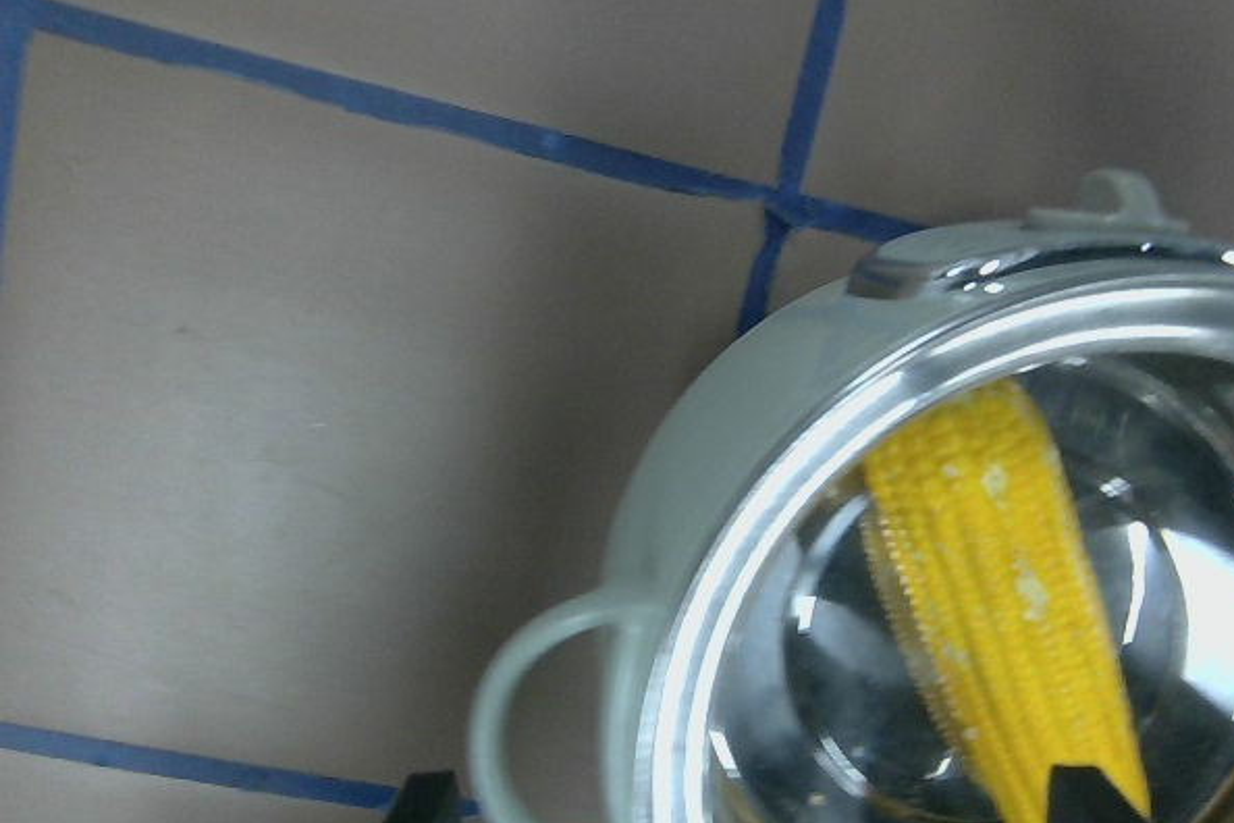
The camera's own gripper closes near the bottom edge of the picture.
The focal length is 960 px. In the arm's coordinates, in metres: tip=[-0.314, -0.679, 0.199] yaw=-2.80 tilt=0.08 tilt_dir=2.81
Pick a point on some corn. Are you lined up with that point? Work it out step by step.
Corn: pixel (971, 537)
Where the gripper would land: (710, 654)
Offset right in the image ≈ 0.080 m
Offset up in the image ≈ 0.011 m
Image right, in the arm's axes = (cos(yaw), sin(yaw)) = (cos(-2.80), sin(-2.80)) = (-0.942, -0.335)
Image up, in the arm's axes = (-sin(yaw), cos(yaw)) = (0.335, -0.942)
Move = offset right · image right + offset up · image up = 0.080 · (-0.942, -0.335) + 0.011 · (0.335, -0.942) = (-0.072, -0.037) m
Goal = tip + move = (-0.314, -0.679) + (-0.072, -0.037) = (-0.386, -0.716) m
Distance to move = √((-0.072)² + (-0.037)²) = 0.081 m
Lined up (within 0.02 m)? 0.081 ≥ 0.02, so no
